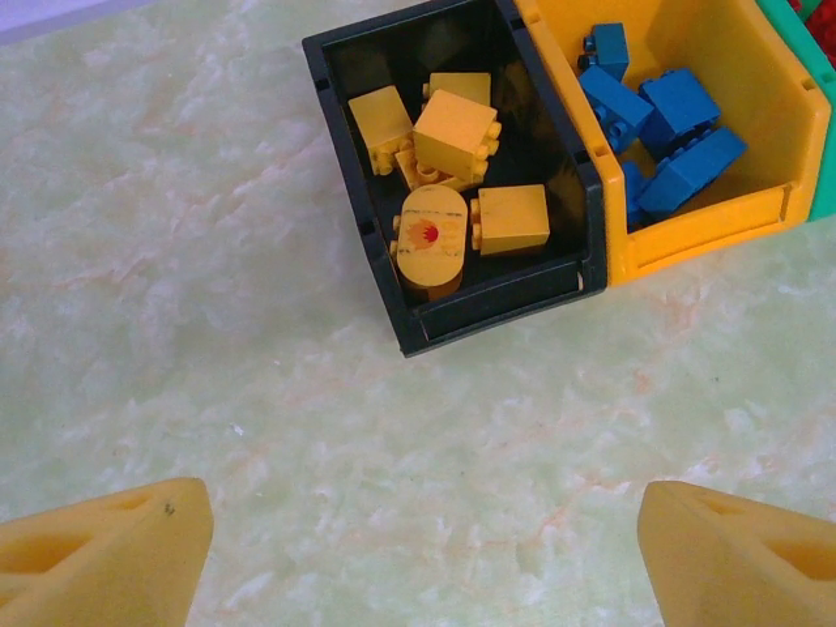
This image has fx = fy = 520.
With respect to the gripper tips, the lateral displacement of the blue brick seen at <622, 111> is 11.8 cm to the right.
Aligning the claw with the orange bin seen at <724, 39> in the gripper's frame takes 17.0 cm to the right and 6.7 cm up.
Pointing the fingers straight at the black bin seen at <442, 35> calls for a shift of 0.8 cm to the right and 6.8 cm up.
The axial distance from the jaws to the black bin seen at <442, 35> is 27.6 cm.
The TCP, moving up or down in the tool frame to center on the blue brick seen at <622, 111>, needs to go 2.8 cm up.
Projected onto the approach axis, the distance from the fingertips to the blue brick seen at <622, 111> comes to 26.3 cm.
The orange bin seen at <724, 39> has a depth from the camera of 29.2 cm.
